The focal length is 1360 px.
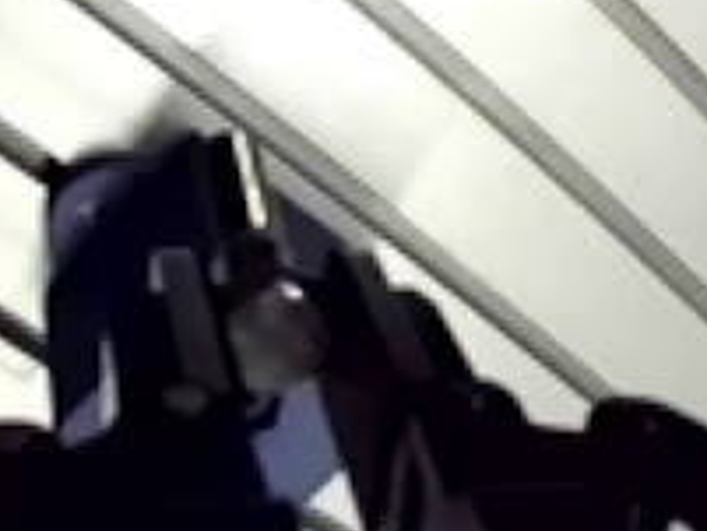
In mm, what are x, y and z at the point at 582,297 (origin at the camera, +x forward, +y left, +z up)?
(459, -79, -11)

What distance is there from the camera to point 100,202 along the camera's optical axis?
384 millimetres

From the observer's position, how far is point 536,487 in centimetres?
12.3

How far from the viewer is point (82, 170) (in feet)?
1.27

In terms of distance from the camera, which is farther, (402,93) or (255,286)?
(402,93)

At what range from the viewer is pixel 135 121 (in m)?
0.39

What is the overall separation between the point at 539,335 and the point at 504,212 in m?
0.06

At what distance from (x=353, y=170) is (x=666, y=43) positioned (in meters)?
0.11

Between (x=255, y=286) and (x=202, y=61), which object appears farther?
(x=202, y=61)

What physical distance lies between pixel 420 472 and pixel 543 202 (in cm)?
30.5

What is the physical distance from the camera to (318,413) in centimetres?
36.8

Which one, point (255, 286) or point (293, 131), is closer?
point (255, 286)

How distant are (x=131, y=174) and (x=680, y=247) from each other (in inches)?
7.66

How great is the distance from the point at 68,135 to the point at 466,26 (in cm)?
12.3

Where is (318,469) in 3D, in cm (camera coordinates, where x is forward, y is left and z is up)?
(37.6, 0.9, -5.7)

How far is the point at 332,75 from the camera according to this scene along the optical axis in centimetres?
39.6

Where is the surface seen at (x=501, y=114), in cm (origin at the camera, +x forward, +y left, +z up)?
(42.6, -4.7, 4.7)

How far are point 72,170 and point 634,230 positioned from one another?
19.4 cm

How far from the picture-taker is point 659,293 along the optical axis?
1.535 ft

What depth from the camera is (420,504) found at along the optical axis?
0.471 feet

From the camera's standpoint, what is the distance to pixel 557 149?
436 millimetres
